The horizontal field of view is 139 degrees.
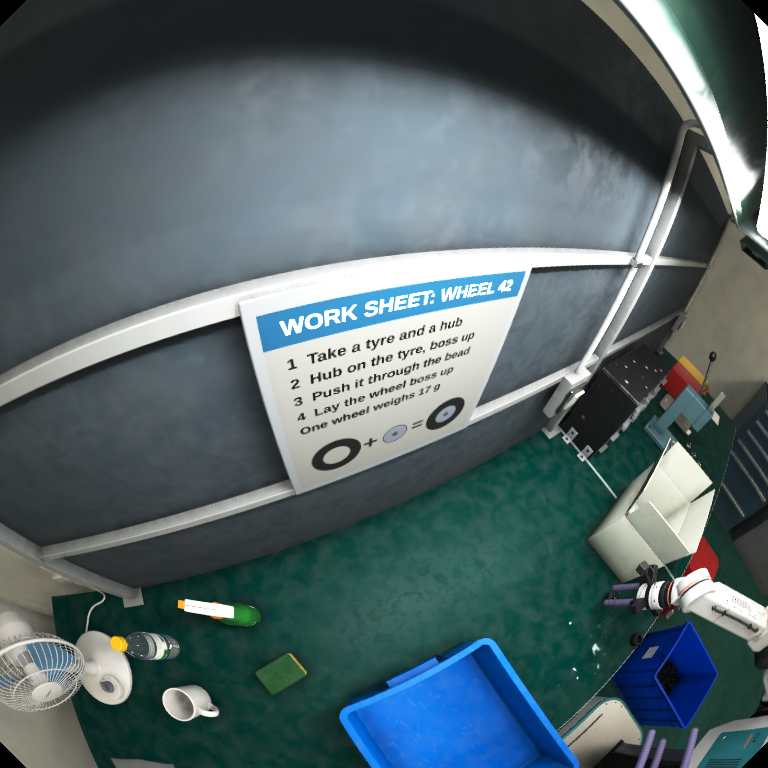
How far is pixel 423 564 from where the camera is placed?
2.226 feet

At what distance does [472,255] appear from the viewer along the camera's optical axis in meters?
0.288

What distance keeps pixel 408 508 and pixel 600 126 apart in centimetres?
87.5

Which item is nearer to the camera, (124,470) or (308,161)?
(308,161)

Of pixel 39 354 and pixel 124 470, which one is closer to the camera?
pixel 39 354

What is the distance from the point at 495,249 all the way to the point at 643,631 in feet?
3.563

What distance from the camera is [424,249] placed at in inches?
11.04

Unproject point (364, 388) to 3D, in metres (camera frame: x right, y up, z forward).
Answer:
(-0.021, -0.005, 0.343)

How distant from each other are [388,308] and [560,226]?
0.905 ft

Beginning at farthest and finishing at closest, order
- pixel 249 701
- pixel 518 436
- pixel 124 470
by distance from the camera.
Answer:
pixel 518 436 → pixel 249 701 → pixel 124 470

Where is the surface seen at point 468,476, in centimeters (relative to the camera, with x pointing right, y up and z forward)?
(24.3, -26.5, 86.0)

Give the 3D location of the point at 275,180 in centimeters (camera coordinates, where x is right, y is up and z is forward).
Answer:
(-7.5, 14.1, 17.9)

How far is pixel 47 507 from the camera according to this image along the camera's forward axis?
0.234 meters

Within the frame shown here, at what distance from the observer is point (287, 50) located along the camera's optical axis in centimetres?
11.1

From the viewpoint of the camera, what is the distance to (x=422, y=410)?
1.432 ft

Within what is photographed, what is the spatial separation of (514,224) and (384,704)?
88.5 centimetres

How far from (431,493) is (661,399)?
1347 millimetres

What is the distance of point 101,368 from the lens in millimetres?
195

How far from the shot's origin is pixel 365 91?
15.4cm

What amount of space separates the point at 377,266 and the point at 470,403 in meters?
0.314

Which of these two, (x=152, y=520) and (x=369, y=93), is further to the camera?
(x=152, y=520)

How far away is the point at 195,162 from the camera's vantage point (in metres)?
0.142

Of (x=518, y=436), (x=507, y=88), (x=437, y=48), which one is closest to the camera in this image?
(x=437, y=48)
